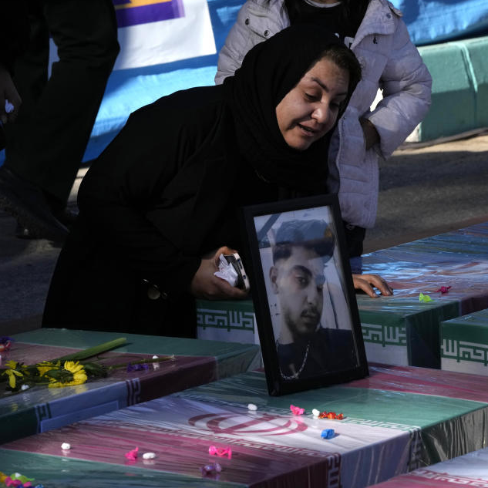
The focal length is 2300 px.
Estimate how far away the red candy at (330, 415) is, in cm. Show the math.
Edge pixels: (318, 415), (345, 417)
True size ≈ 4.4 cm
Size in pixels = sqrt((345 - 318)^2 + (417 - 415)^2) = 27 px
Depth = focal length * true size / size in pixels = 2300 * 4.4 / 27 = 374.8 cm
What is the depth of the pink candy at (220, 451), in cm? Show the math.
Edge pixels: (208, 449), (232, 453)
True size ≈ 3.6 cm
Size in pixels = sqrt((232 - 208)^2 + (453 - 449)^2) = 24 px
Depth = focal length * true size / size in pixels = 2300 * 3.6 / 24 = 345.0 cm
